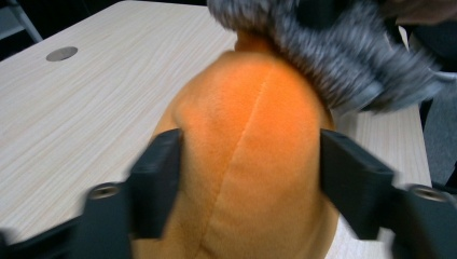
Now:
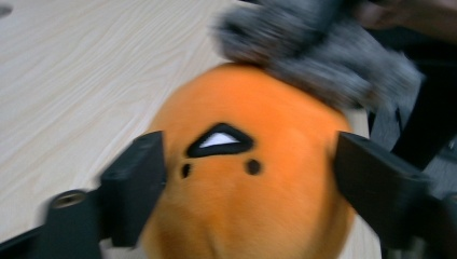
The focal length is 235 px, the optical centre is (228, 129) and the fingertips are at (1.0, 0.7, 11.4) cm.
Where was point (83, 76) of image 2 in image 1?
[133, 101]
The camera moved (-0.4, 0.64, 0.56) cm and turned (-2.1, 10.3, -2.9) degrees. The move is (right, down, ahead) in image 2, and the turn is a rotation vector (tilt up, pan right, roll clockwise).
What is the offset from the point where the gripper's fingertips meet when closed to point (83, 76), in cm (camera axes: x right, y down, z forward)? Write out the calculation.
Same point in image 1: (133, 101)
Lens distortion: small
With the camera's turn undone = (133, 101) rotated by (2.1, -10.3, 2.9) degrees = (81, 83)
Parallax in y = 83 - 76 = 7 px, too small to triangulate
Depth by eye ~ 25.7 cm
Right of the camera ~ -16.0 cm
Down from the camera ~ -5.9 cm
Offset = (right, down, depth) - fingertips = (-16.0, -5.9, 25.7) - (1.0, 0.7, 11.4) = (-17.0, -6.6, 14.3) cm
If I closed now, would that point be between the fingertips? no
